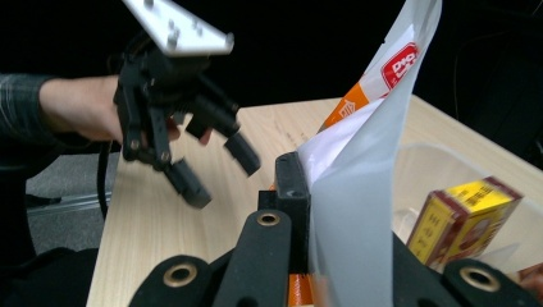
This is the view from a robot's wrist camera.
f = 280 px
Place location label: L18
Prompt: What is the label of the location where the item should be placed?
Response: L18

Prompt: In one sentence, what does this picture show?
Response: It shows a gripper holding a white and orange package above a wooden table, with a second black gripper and a person's hand on the left and a pale bin on the right.

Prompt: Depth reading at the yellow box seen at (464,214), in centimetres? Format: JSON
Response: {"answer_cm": 16.7}

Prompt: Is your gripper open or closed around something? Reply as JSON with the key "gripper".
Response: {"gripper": "closed around something"}

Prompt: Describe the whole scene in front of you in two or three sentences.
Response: A black gripper is holding a white and orange package over a light wooden table. On the right, a pale plastic bin contains a small yellow and dark red box. On the left, a person's hand is next to another black robotic gripper, against a dark background.

